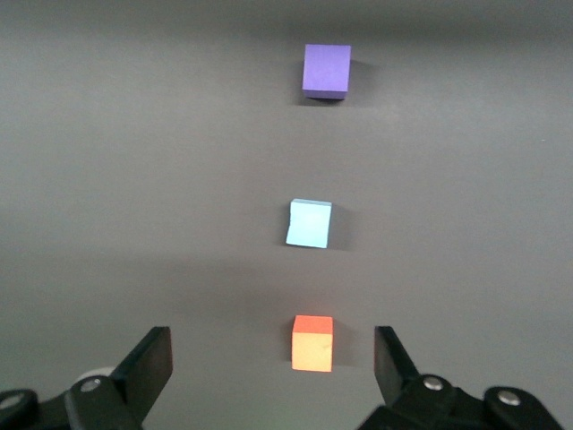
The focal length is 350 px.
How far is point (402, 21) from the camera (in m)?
0.502
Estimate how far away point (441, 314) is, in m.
0.559
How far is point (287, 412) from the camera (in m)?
0.614
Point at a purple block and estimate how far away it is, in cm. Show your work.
Pixel: (327, 62)
Edges: (303, 70), (349, 73)
Apparent span = √((349 - 303)² + (73 - 70)²) = 46 px
Real span ≈ 6.2 cm
Depth = focal length · real span / apparent span = 350 · 6.2 / 46 = 47.2 cm
